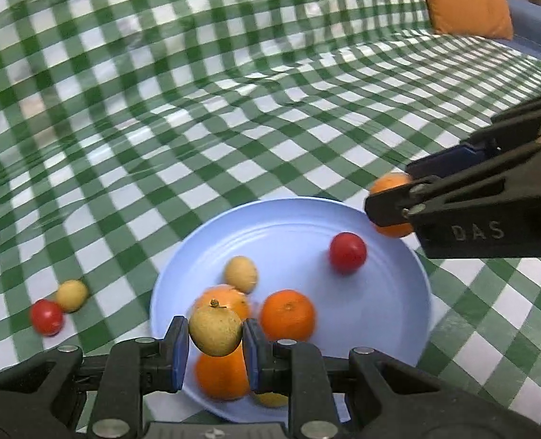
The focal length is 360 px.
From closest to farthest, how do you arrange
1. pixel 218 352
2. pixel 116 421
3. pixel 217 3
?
pixel 116 421
pixel 218 352
pixel 217 3

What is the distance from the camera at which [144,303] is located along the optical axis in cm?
27.7

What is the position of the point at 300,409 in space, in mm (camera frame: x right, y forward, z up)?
(7, 67, -40)

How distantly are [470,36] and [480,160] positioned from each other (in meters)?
1.065

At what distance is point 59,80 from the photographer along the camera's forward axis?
0.438m

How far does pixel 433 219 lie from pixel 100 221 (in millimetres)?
336

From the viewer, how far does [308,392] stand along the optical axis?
74 millimetres

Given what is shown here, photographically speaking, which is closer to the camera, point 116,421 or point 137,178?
point 116,421

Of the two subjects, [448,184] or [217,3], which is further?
[217,3]

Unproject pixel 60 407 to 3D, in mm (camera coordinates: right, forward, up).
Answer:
(-46, 61, -43)

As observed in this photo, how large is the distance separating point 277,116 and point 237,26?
0.238m

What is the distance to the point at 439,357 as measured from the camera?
22.2 centimetres

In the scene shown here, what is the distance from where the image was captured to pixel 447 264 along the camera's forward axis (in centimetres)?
28.1

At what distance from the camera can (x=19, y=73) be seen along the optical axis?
39.1 centimetres

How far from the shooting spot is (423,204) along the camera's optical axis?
0.431 ft

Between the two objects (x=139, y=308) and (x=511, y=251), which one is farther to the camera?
(x=139, y=308)

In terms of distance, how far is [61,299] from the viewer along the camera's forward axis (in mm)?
264

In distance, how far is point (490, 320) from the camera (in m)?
0.235

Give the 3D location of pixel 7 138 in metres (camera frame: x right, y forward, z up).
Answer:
(-0.387, 0.414, 0.130)

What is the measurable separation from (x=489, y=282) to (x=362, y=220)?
129 mm

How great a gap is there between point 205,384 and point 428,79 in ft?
2.183

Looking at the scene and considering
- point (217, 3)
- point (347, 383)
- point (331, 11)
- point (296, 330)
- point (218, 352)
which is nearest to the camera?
point (347, 383)

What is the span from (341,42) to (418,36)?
9.37 inches
